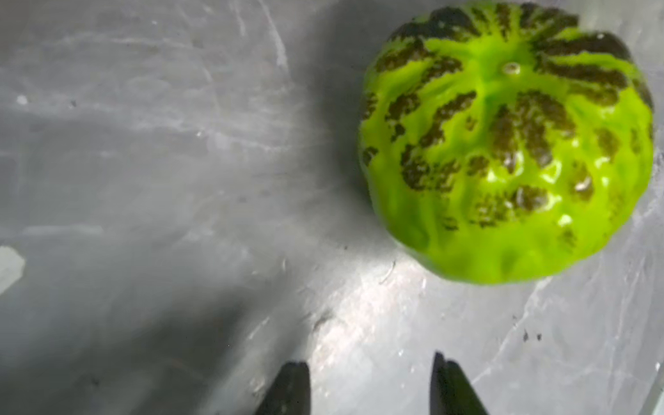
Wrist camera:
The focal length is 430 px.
[request] nearer the camera? the spot at [507, 310] or the spot at [224, 16]
[reply] spot at [224, 16]
[request] Need depth of the spot at [444, 262] from the camera. Report lengths in millimetres. Number only.
[reply] 102
[request] How far does the camera sit from the spot at [284, 371]? Report lengths in millimetres. Number only.
[reply] 94
